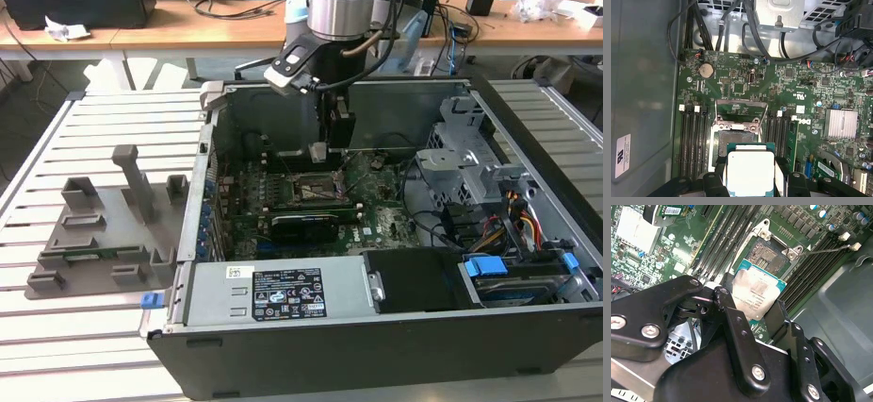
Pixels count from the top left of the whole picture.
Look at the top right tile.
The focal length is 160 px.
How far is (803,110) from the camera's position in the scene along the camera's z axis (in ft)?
0.82

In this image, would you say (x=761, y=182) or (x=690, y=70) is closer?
(x=761, y=182)

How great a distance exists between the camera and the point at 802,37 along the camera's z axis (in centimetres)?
25.8

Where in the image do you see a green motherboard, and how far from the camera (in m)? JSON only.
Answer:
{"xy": [746, 82], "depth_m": 0.242}

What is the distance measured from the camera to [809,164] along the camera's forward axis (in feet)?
0.80

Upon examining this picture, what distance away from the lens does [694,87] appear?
23.7cm

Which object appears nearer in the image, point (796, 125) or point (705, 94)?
point (796, 125)

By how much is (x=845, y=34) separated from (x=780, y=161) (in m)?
0.17

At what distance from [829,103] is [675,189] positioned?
24.1 centimetres

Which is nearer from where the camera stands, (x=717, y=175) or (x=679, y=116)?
(x=717, y=175)

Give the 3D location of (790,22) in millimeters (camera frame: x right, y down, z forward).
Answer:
(49, -78, 160)

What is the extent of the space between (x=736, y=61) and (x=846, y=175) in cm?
20.1

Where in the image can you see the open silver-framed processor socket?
(733, 139)

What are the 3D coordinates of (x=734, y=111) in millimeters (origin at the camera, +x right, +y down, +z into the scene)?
(-10, 16, 242)

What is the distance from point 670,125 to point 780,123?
159mm

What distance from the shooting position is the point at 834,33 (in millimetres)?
262

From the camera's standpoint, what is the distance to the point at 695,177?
241 mm

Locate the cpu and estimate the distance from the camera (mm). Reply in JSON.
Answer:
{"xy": [750, 170], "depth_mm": 148}

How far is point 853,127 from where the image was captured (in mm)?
244

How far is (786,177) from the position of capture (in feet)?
0.36
